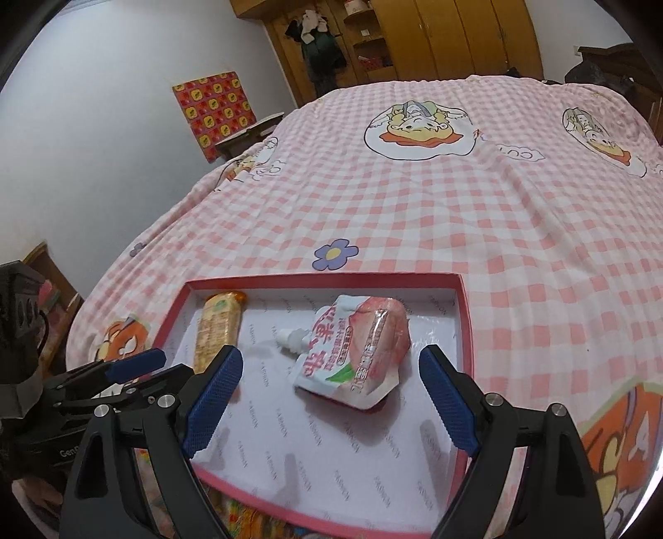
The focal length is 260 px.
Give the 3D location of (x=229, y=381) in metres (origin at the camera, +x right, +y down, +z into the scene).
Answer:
(-0.043, 0.043, 0.094)

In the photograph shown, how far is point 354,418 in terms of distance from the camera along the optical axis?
151mm

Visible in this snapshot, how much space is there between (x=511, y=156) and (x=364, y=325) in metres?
0.439

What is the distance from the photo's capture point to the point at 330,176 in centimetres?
43.2

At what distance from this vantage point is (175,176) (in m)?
1.511

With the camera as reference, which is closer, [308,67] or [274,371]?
[274,371]

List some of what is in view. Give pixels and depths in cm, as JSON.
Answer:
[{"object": "orange-ended snack bar", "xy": [218, 327], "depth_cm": 21.1}, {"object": "pink checked bedsheet", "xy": [456, 207], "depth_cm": 27.8}, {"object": "shallow red-rimmed box", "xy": [465, 327], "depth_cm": 14.0}, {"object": "pink-and-white spouted jelly pouch", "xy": [358, 353], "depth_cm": 14.3}]

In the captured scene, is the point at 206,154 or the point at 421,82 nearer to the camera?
the point at 421,82

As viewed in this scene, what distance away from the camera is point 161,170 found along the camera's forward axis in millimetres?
1394

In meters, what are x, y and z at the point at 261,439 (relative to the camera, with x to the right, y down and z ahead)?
(-0.053, 0.120, 0.158)

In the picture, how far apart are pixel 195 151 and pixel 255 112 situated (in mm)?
985

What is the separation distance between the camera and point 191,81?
1405 mm

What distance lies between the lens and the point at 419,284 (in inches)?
6.93

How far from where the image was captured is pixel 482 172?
0.318 meters

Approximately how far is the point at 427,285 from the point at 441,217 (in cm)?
13.1

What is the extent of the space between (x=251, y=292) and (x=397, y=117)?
0.590 meters

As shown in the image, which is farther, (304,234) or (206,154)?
(206,154)

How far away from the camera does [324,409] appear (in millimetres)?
161
